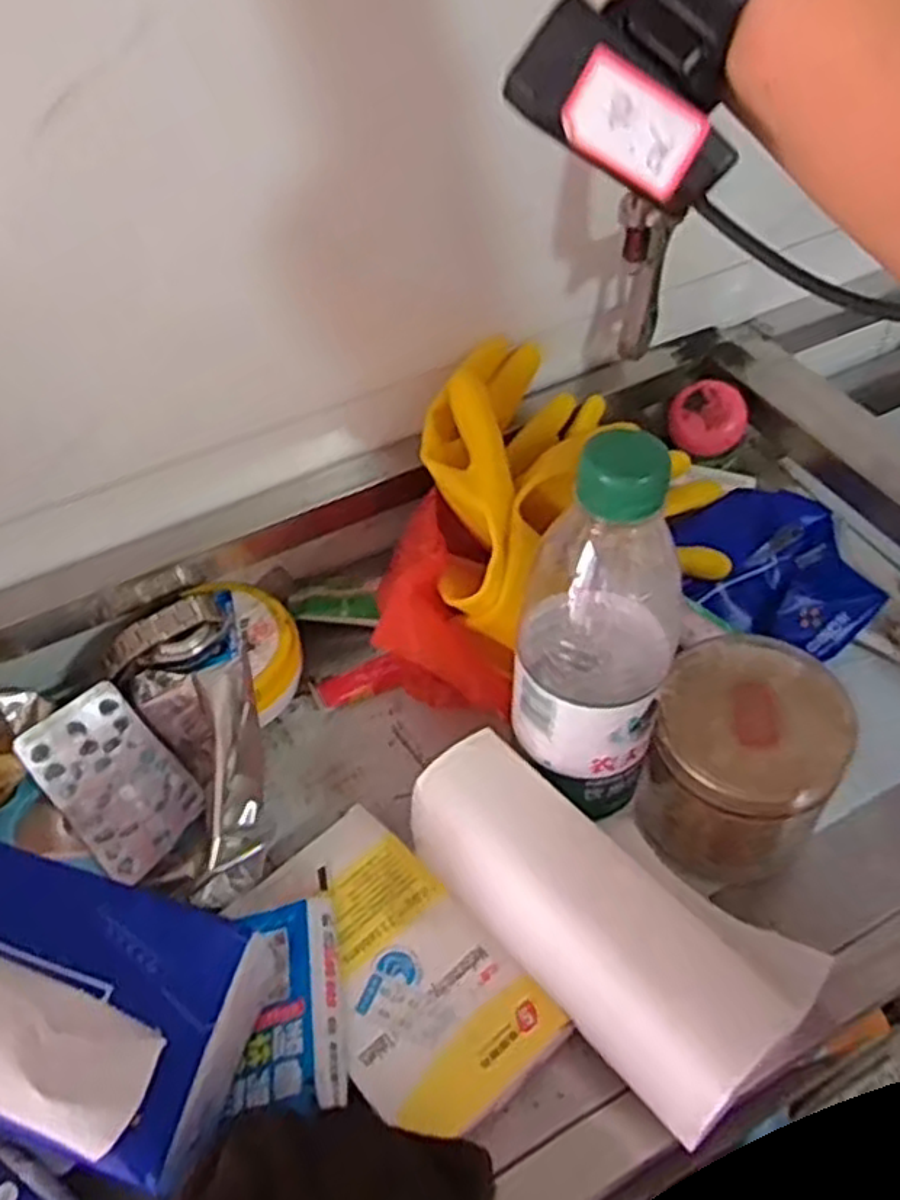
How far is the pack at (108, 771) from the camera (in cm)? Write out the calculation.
Edge pixels: (53, 712), (171, 851)
Real size ≈ 9.1 cm
Apparent size = √((171 - 53)² + (851 - 712)²) = 182 px
Focal length ≈ 910 px
Distance = focal length · real size / apparent size = 910 · 9.1 / 182 = 45.5 cm
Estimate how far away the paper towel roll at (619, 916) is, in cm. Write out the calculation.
Edge pixels: (461, 741), (772, 1074)
Real size ≈ 18.8 cm
Apparent size = √((772 - 461)² + (1074 - 741)²) = 456 px
Distance = focal length · real size / apparent size = 910 · 18.8 / 456 = 37.5 cm
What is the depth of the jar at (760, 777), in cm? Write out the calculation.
Edge pixels: (742, 634), (742, 885)
Real size ≈ 11.7 cm
Apparent size = 885 - 634 = 251 px
Distance = focal length · real size / apparent size = 910 · 11.7 / 251 = 42.4 cm
